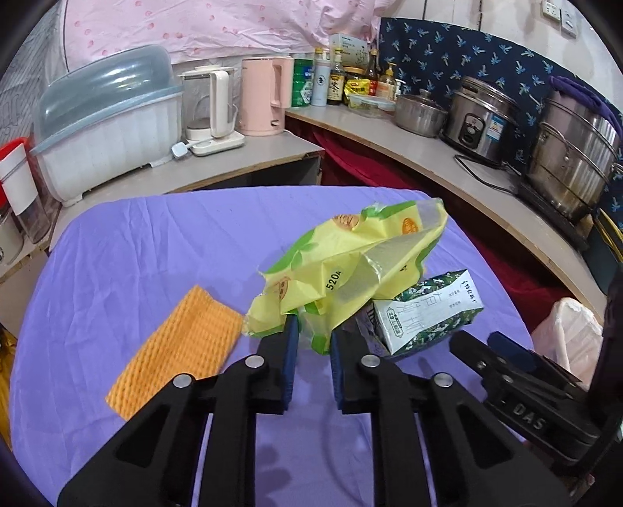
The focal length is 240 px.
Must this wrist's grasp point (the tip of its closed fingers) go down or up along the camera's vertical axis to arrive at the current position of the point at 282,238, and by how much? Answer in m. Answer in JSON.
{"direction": "up", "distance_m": 0.051}

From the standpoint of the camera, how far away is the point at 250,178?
0.504 metres

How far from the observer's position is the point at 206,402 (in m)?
0.063

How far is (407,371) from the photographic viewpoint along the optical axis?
0.587ft

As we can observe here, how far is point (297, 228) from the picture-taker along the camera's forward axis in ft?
0.963

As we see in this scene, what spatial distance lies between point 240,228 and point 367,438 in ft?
0.840

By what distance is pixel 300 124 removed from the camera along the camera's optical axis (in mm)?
668

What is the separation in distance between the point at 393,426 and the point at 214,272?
8.66 inches

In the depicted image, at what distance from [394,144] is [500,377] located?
56.2 cm

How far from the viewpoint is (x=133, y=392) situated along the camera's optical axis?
0.381ft

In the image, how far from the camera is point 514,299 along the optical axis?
37.9 centimetres

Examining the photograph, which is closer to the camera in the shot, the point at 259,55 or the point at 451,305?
the point at 451,305

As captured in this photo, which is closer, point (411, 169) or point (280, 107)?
point (411, 169)

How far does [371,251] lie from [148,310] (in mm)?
205

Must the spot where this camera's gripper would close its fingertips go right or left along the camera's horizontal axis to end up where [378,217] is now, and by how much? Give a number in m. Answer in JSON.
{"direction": "right", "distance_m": 0.039}

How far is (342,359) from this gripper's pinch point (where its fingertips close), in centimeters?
5.1

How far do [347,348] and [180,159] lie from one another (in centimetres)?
57.9

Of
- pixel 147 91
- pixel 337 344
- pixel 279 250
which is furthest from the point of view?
pixel 147 91

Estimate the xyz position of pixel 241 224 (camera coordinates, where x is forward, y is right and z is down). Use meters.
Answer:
(0.287, -0.088, -0.036)

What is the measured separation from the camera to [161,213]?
0.284m

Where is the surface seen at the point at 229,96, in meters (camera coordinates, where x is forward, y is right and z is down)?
(0.445, -0.192, -0.362)

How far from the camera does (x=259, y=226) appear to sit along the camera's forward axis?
0.288 meters

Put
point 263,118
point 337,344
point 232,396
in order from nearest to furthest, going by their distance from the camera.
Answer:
1. point 232,396
2. point 337,344
3. point 263,118

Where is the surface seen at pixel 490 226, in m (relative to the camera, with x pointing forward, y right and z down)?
(0.452, 0.420, -0.063)

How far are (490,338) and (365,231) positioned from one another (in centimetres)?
17.3

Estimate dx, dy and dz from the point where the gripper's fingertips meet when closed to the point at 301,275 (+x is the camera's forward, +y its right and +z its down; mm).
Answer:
(-9, -5, -23)

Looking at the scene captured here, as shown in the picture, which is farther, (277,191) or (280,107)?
(280,107)
